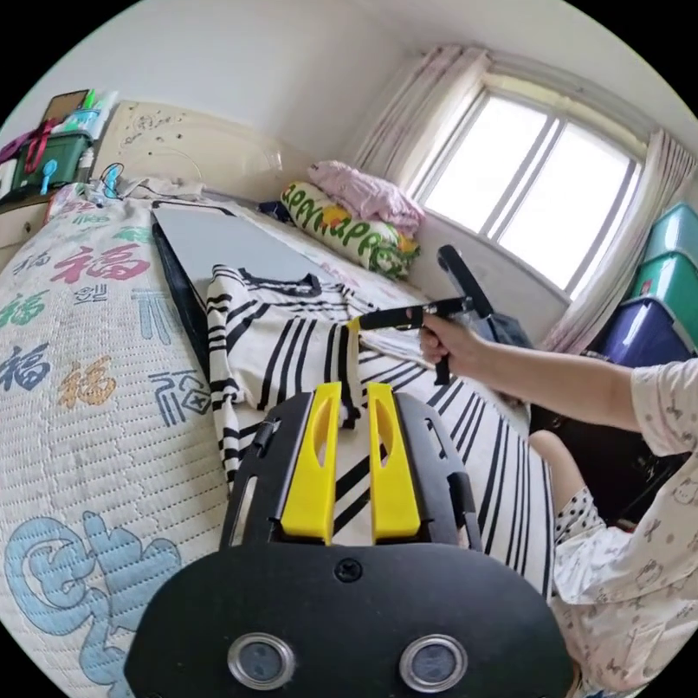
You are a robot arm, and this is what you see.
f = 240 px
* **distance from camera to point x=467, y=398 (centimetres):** 58
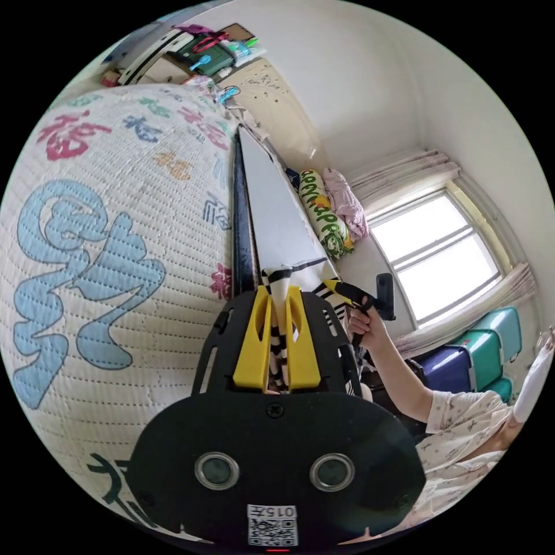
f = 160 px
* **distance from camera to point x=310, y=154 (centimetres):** 201
